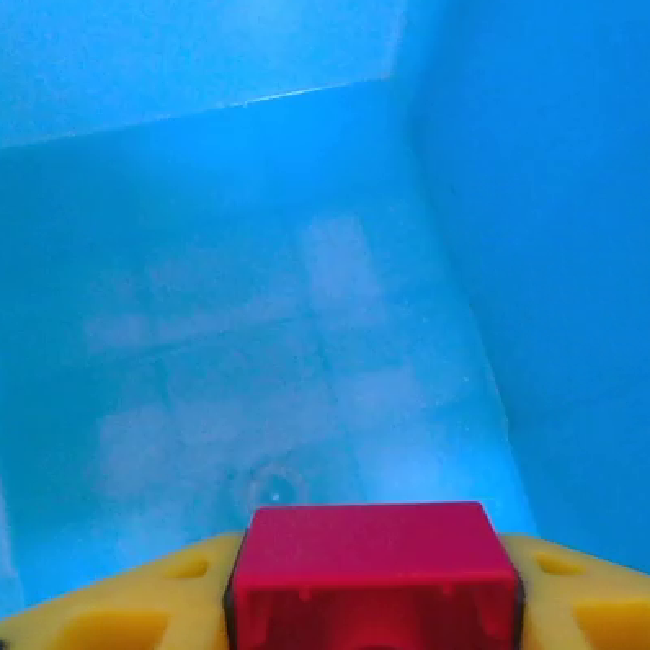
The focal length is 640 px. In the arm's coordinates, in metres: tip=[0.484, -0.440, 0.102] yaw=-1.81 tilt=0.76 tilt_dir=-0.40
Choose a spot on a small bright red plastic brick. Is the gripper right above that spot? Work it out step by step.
Small bright red plastic brick: pixel (373, 600)
Going straight down, the gripper lands at: (375, 567)
Error right in the image ≈ -0.004 m
Error up in the image ≈ -0.002 m
Image right, in the arm's axes = (cos(yaw), sin(yaw)) = (cos(-1.81), sin(-1.81)) = (-0.237, -0.972)
Image up, in the arm's axes = (-sin(yaw), cos(yaw)) = (0.972, -0.237)
Move = error right * image right + error up * image up = -0.004 * (-0.237, -0.972) + (-0.002) * (0.972, -0.237) = (-0.001, 0.004) m
Goal = tip + move = (0.484, -0.440) + (-0.001, 0.004) = (0.483, -0.436) m
Distance to move = sqrt((-0.001)^2 + 0.004^2) = 0.004 m
Lined up (within 0.02 m)? 0.004 < 0.02, so yes
